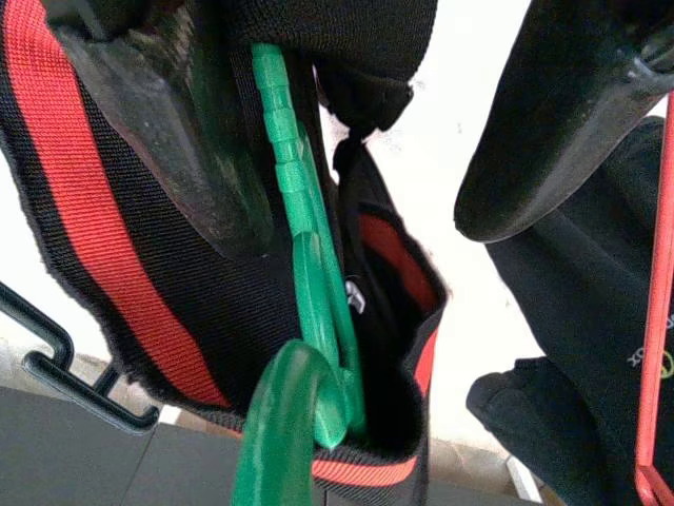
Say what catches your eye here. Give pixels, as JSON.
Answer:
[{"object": "green hanger", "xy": [305, 264]}]

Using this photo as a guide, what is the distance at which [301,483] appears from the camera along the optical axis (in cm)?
5.1

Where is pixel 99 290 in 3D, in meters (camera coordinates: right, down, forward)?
(-0.056, 0.008, 0.098)

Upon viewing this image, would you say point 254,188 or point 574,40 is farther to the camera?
point 254,188

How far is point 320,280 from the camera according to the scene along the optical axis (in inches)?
3.44

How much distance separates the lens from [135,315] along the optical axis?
3.93 inches

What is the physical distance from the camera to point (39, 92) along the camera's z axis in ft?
0.306

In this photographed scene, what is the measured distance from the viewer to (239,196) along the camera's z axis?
0.261 ft

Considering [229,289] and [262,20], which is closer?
[262,20]

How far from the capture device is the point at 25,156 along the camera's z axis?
0.094 metres

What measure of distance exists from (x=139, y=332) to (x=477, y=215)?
8.4 centimetres

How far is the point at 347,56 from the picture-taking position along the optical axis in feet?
0.287

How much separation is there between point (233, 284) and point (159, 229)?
22mm

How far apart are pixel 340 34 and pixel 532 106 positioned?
0.126 feet

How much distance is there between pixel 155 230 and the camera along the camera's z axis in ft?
0.332

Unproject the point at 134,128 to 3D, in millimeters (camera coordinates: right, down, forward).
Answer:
(-30, -19, 61)

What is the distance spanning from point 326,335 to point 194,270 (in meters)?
0.041
